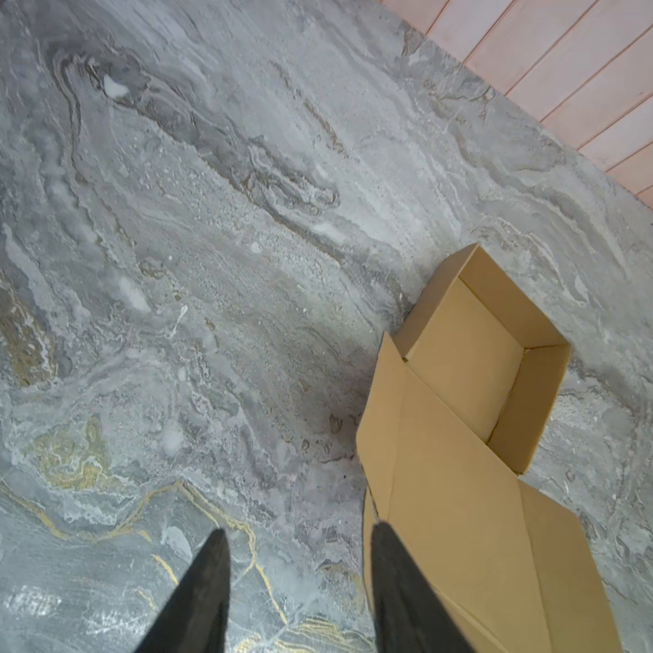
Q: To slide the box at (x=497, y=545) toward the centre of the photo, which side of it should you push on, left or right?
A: right
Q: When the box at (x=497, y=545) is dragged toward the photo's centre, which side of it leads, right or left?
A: left
